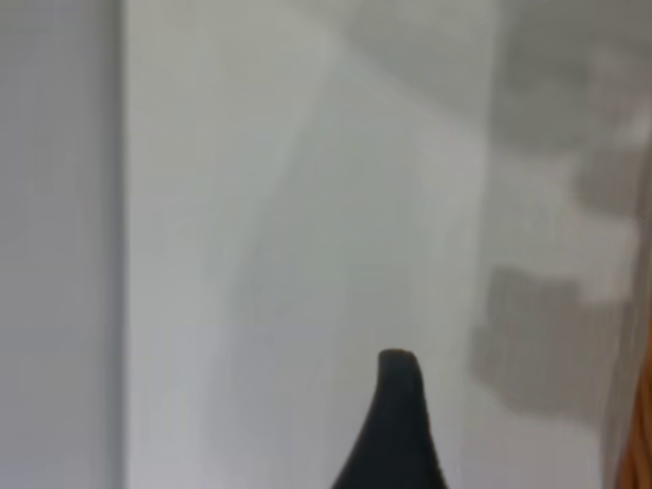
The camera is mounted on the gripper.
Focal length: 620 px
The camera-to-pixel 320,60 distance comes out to 0.304 m.
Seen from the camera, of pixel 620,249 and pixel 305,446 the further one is pixel 305,446.
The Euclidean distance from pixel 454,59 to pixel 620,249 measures 0.105 m.
